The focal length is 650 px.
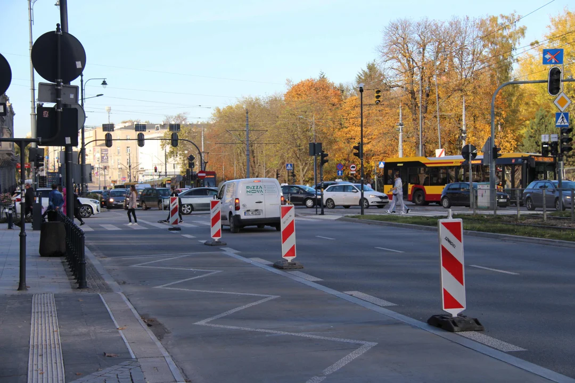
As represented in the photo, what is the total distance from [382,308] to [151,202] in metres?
40.9

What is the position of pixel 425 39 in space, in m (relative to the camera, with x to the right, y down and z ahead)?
(11.40, -12.54, 53.94)

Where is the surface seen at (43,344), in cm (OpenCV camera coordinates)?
(-231, 145, 618)

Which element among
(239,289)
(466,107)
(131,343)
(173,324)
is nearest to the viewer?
(131,343)

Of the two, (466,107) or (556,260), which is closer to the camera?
(556,260)

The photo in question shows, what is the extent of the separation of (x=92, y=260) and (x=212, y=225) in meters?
4.19

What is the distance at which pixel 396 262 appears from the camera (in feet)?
43.5

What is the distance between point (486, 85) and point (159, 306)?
4968 cm

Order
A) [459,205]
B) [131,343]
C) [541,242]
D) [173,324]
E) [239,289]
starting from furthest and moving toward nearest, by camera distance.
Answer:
[459,205]
[541,242]
[239,289]
[173,324]
[131,343]

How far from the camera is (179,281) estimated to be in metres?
11.2

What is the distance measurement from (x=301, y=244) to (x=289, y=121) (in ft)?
180

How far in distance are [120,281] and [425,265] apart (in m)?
5.73

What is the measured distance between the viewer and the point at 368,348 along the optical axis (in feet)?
20.6

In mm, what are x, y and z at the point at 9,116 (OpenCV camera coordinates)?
(-30133, -8103, 70812)

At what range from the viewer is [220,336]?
6988 mm

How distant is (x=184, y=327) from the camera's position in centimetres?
748

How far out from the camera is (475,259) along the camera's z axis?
44.4ft

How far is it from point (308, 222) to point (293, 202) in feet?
54.3

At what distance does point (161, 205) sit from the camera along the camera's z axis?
48.0 meters

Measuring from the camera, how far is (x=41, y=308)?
8.00 m

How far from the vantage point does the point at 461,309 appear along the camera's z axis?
279 inches

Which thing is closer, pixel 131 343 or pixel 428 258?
pixel 131 343

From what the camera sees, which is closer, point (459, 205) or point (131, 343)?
point (131, 343)
